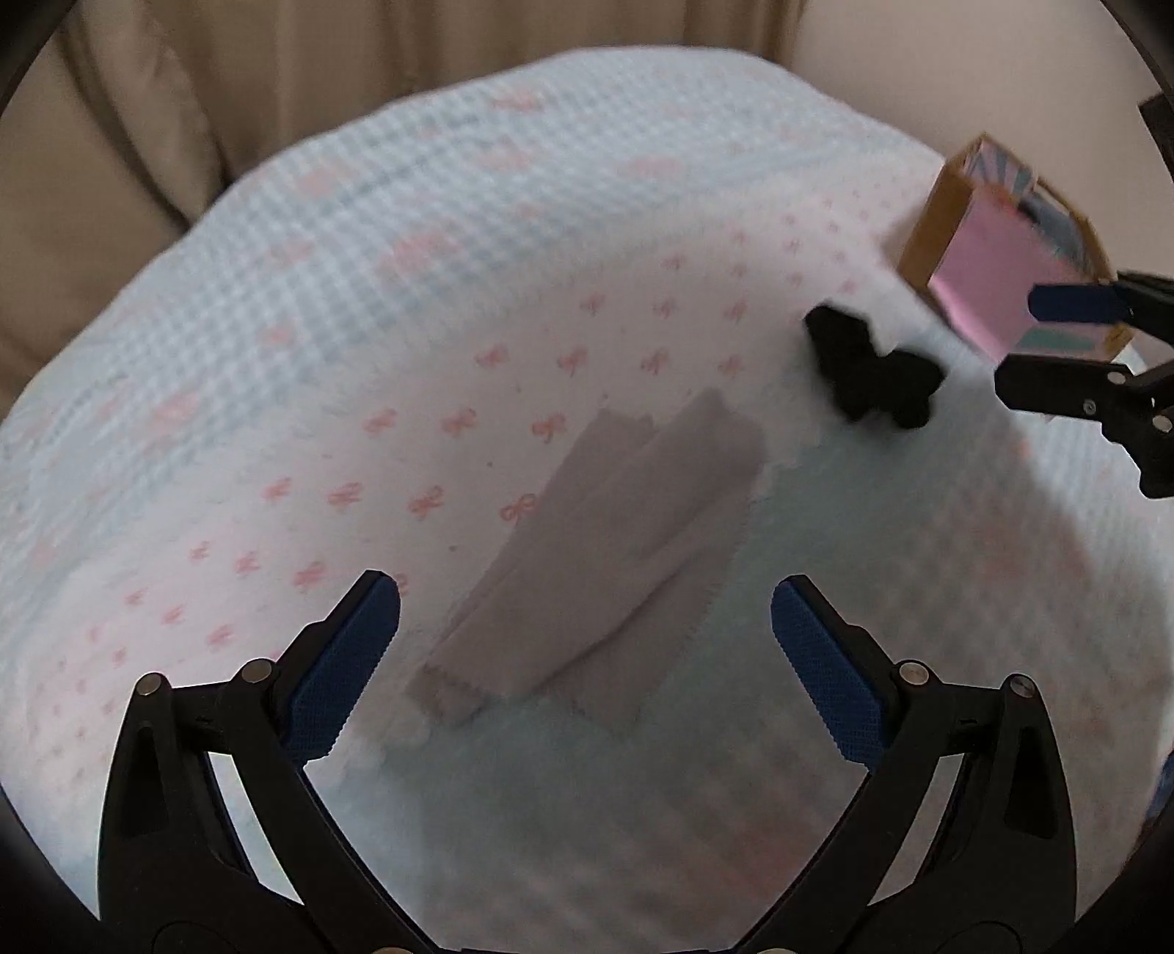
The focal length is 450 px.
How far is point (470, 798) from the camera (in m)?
0.106
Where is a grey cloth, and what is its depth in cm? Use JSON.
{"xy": [585, 610], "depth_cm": 13.7}
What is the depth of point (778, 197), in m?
0.275
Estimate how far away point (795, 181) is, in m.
0.291
